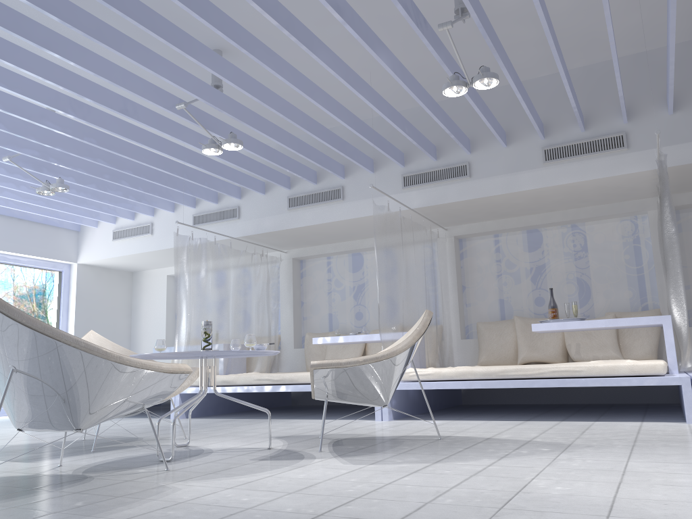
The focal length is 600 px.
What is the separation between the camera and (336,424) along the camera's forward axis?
15.5ft

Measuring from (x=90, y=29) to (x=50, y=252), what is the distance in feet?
16.8

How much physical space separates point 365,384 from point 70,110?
3282 mm

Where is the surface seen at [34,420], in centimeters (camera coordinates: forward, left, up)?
(249, 130, -67)

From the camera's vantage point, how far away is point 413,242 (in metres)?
5.88

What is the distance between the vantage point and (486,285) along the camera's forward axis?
6.83m

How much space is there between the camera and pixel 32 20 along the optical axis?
145 inches

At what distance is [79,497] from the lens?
85.2 inches

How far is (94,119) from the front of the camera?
4.90m

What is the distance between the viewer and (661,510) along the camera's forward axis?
1680 millimetres

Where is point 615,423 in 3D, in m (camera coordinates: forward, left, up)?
(4.04, -1.81, -1.10)

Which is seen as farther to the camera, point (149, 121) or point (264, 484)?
point (149, 121)

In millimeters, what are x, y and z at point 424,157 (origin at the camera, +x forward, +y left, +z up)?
(6102, -802, 1042)

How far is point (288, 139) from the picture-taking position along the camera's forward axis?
18.2 feet

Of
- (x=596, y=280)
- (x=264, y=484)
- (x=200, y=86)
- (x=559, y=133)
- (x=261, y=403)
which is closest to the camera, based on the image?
(x=264, y=484)

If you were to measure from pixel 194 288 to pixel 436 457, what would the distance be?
4.08m

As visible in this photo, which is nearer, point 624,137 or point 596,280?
point 624,137

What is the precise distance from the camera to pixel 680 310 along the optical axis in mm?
4046

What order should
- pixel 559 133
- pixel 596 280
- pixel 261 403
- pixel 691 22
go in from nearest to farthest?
pixel 691 22 < pixel 559 133 < pixel 596 280 < pixel 261 403

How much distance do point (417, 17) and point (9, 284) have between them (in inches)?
323

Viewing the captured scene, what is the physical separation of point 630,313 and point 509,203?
1.61m

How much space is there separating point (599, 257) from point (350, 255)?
9.73 feet

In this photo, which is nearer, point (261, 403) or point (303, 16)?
point (303, 16)
